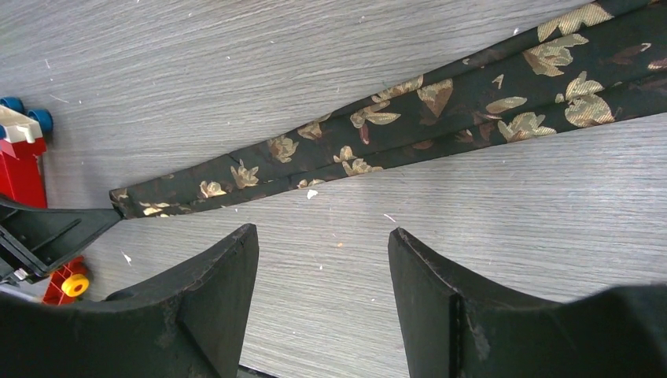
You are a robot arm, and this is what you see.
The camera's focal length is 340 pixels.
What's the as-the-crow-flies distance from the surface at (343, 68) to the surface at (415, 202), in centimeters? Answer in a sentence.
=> A straight line from the surface at (343, 68) to the surface at (415, 202) would be 10.6 cm long.
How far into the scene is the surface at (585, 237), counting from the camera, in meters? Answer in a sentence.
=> Seen from the camera, the surface at (585, 237) lies at a depth of 0.195 m.
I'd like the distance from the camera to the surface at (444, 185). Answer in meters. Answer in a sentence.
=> From where the picture was taken, the surface at (444, 185) is about 0.224 m away.
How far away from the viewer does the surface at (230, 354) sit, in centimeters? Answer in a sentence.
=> The range from the camera to the surface at (230, 354) is 10.8 cm.
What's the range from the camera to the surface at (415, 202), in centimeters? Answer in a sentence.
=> Along the camera's viewing axis, the surface at (415, 202) is 23.6 cm out.
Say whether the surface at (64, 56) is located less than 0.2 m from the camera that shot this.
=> No
